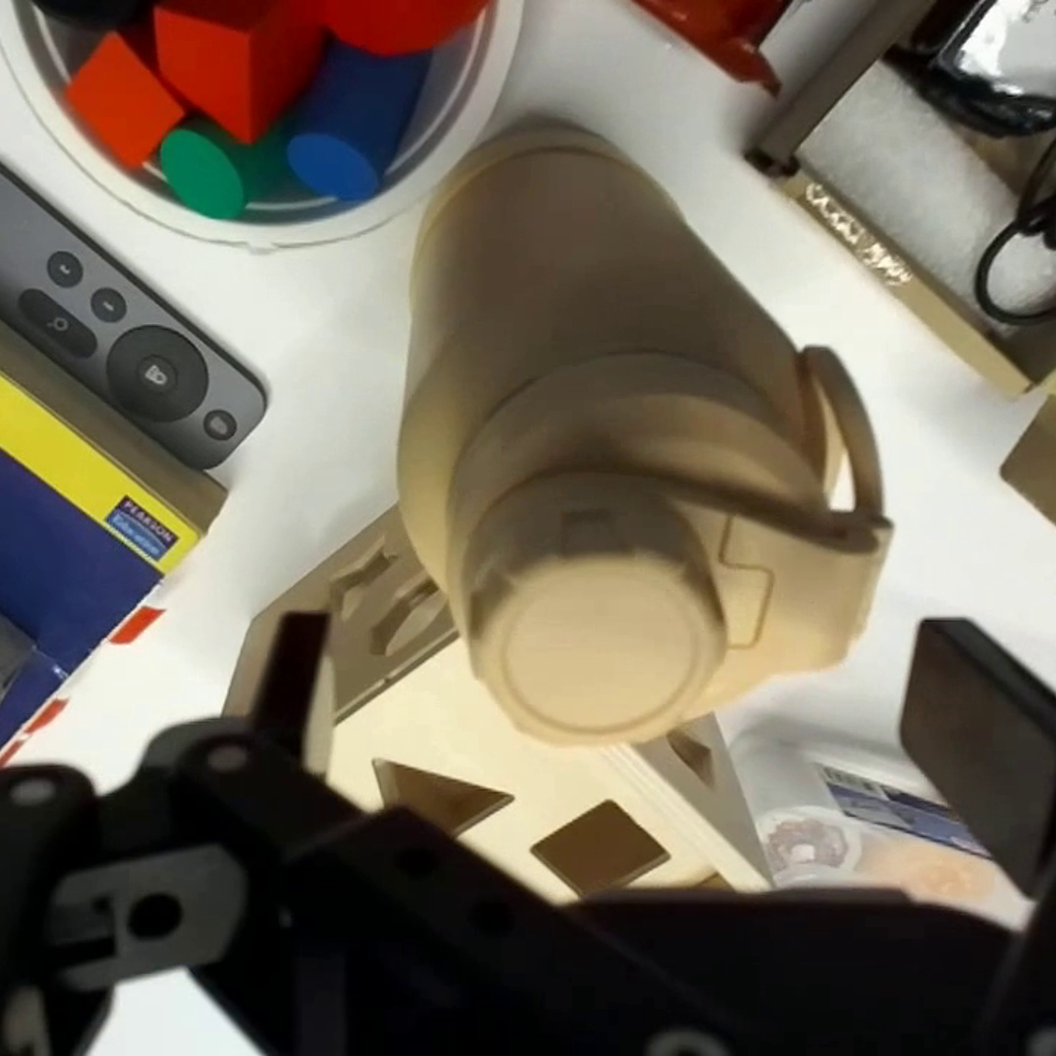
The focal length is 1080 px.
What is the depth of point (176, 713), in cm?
50.5
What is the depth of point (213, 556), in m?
0.463
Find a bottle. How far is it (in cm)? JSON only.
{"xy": [632, 437], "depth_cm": 17.7}
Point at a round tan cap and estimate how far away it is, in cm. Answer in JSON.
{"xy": [593, 606], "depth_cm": 16.5}
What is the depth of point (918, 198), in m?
0.371
